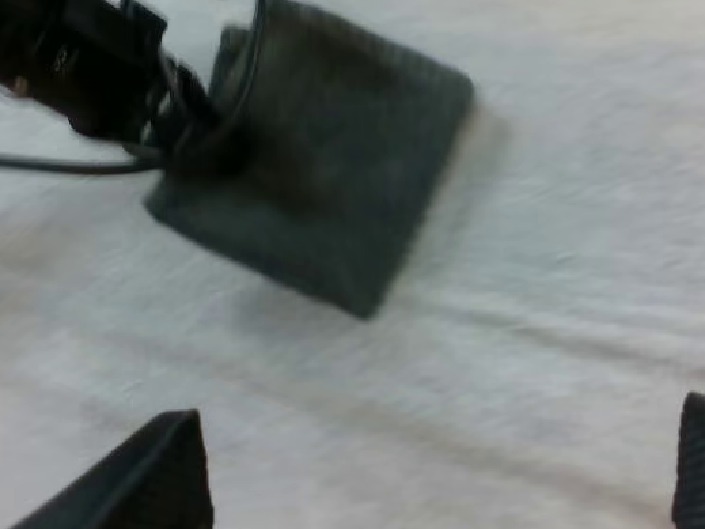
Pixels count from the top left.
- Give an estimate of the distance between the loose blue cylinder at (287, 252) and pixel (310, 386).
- There isn't a loose blue cylinder in this view.
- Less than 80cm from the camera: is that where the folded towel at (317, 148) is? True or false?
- True.
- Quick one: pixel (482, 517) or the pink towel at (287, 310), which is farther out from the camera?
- I can't answer that: there isn't a pink towel in the photo.
